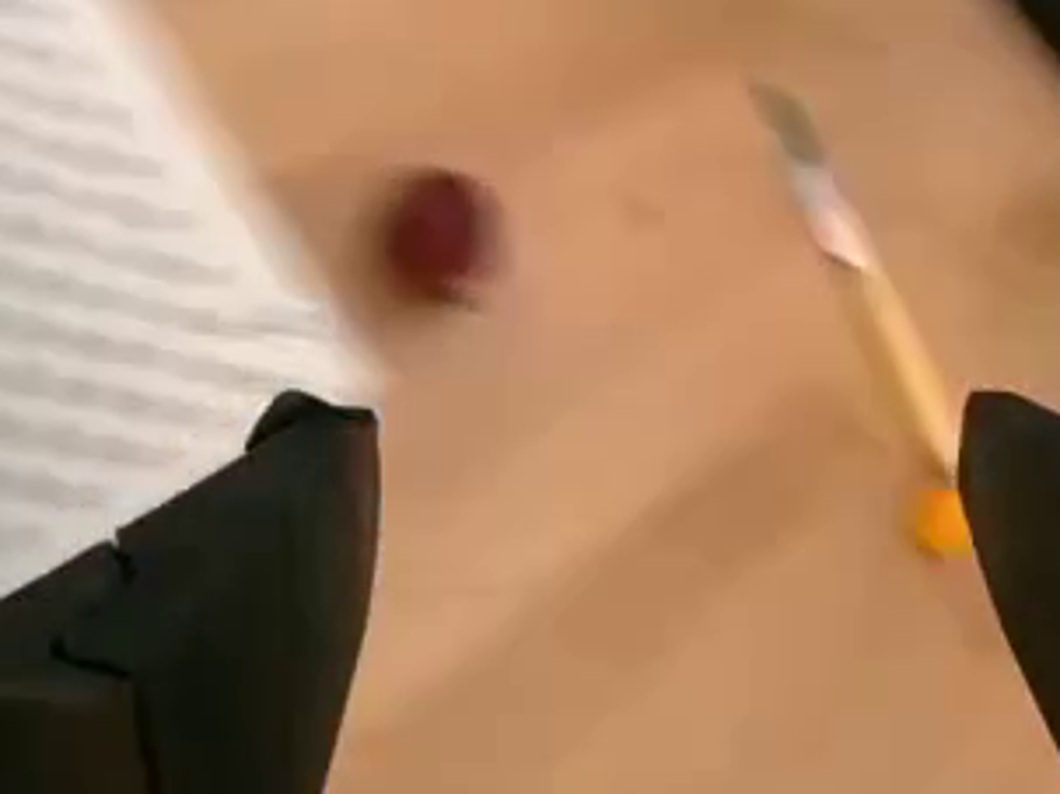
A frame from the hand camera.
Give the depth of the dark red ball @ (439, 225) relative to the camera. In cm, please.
42
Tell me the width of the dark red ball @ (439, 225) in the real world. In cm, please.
4
